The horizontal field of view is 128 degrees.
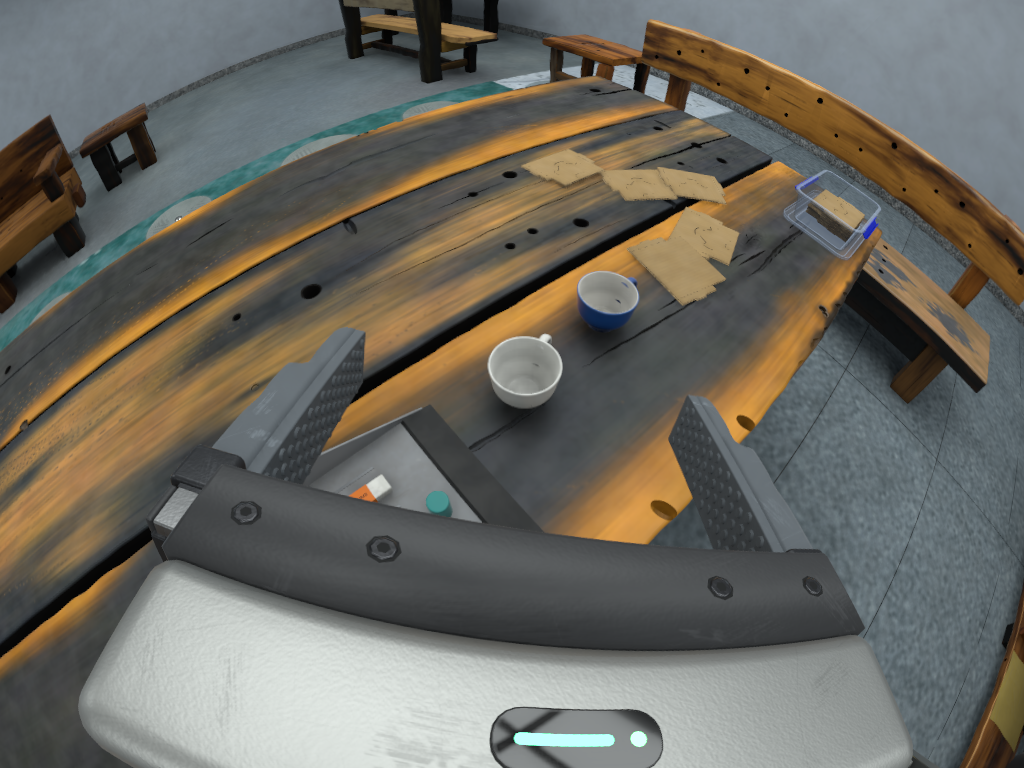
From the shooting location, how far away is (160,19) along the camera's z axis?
2.998m

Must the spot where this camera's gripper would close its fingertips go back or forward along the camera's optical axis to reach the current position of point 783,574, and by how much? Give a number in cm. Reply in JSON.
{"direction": "back", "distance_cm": 8.8}

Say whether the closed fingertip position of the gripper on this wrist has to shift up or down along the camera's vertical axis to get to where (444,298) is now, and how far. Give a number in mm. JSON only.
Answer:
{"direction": "up", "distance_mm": 132}

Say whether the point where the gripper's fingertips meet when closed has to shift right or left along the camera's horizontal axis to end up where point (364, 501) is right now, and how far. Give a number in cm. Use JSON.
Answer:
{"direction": "left", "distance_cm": 2.7}

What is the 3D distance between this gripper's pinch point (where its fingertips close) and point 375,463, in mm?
417

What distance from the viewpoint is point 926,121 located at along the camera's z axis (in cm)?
191.4

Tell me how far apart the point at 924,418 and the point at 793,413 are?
803 mm

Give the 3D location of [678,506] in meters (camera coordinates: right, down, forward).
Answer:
(0.197, 0.145, 0.503)

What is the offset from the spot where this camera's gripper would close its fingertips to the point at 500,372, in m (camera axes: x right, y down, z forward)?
(-0.019, -0.016, 0.426)

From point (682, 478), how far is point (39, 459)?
103.9cm

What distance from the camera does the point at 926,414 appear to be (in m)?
1.450

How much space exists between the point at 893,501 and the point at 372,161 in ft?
6.561

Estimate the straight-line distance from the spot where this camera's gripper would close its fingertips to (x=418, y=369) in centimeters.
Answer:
47.4

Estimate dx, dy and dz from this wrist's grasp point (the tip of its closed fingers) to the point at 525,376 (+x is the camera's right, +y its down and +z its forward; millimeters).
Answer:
(13, -11, 442)

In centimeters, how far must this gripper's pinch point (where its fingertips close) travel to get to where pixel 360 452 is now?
43.0

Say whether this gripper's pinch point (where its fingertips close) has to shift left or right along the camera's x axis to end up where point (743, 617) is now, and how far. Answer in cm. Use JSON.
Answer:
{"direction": "right", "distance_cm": 3.0}

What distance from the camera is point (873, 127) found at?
125.8 centimetres

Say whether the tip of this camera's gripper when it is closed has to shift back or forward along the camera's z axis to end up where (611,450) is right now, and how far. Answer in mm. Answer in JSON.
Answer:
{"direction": "forward", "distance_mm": 392}

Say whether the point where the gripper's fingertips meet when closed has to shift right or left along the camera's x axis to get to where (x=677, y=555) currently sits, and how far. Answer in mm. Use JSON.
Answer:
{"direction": "right", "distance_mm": 21}

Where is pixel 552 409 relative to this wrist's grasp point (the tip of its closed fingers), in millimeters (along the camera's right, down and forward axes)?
(46, 31, 424)
